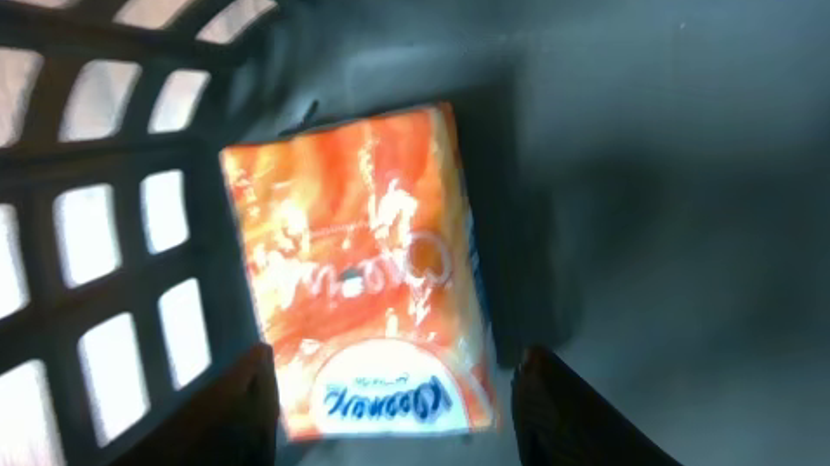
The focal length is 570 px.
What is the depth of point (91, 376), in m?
0.118
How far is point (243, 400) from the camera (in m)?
0.081
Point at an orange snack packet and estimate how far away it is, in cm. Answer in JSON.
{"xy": [353, 211], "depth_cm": 12.3}
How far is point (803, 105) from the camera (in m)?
0.124
